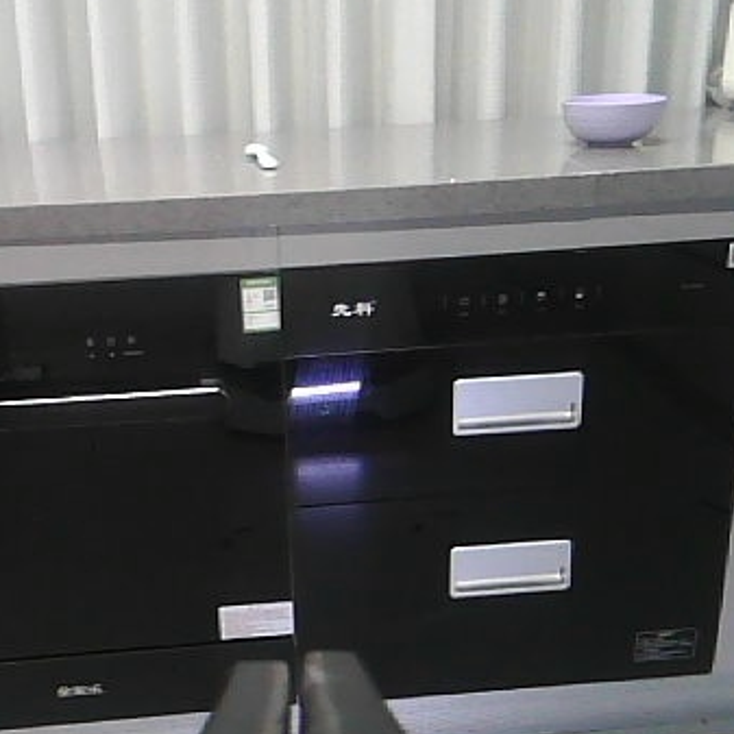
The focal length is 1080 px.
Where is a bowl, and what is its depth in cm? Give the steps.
Location: (604, 120)
Edges: (565, 119), (656, 119)
Size in pixels = 656 - 565 = 91 px
Physical size: about 11.3 cm
Distance = focal length * physical size / size in pixels = 1080 * 11.3 / 91 = 134.1 cm
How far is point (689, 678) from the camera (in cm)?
155.4
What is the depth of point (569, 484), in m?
1.409
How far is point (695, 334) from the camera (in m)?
1.338
